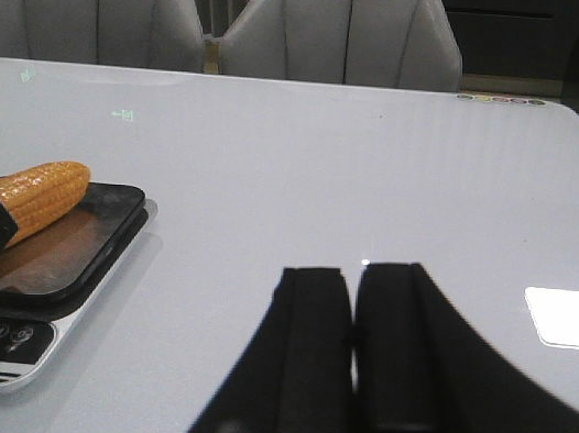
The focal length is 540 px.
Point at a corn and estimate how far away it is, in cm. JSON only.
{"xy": [39, 193], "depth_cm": 37.7}
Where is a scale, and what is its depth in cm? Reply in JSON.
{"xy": [48, 278], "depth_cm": 34.3}
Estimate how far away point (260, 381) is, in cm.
7.2
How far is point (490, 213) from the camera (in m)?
0.532
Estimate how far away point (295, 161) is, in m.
0.611
